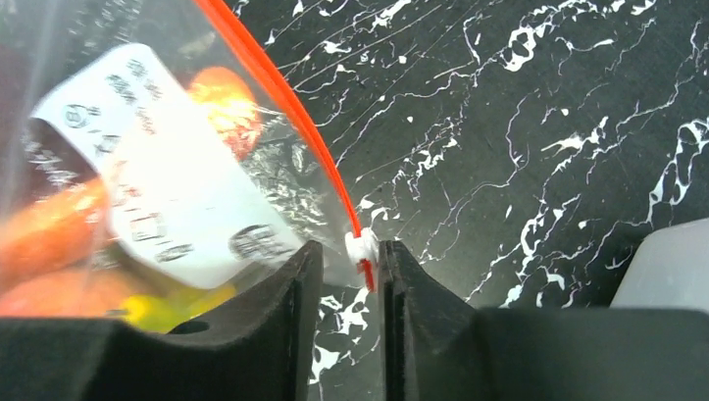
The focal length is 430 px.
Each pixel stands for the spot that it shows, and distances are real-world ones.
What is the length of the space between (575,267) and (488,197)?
0.084 m

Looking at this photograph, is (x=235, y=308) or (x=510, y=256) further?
(x=510, y=256)

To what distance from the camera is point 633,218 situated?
32.0cm

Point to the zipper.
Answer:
(287, 100)

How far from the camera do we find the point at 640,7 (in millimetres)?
347

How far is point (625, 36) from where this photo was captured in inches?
13.47

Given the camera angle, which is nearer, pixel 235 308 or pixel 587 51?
pixel 235 308

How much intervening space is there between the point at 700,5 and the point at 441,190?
28.5 cm

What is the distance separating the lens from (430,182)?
31.7 cm

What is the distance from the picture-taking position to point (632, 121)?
33.1 centimetres

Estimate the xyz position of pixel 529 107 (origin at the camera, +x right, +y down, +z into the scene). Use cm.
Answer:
(13.8, -7.4, 32.9)

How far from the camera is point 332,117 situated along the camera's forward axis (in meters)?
0.321

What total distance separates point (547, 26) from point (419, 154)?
15.5cm

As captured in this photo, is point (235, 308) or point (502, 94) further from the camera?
point (502, 94)

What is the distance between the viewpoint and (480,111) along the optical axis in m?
0.327

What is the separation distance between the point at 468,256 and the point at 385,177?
0.084 metres

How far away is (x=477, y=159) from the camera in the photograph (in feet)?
1.054

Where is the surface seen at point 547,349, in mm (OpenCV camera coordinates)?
(15, 11, 31)
